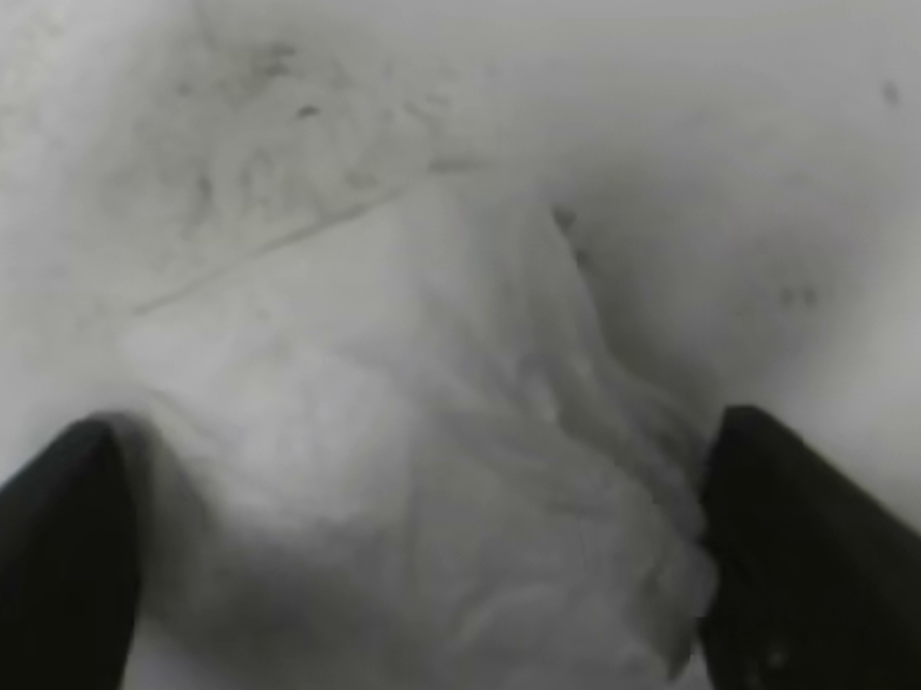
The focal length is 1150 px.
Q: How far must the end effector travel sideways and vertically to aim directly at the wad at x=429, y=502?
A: right 1 millimeter, up 13 millimeters
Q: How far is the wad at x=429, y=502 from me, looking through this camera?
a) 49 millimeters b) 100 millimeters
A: b
